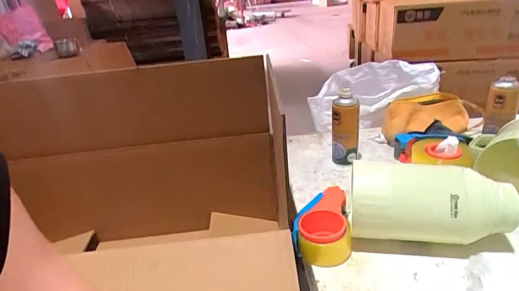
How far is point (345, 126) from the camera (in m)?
0.833
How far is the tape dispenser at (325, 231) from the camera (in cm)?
63.0
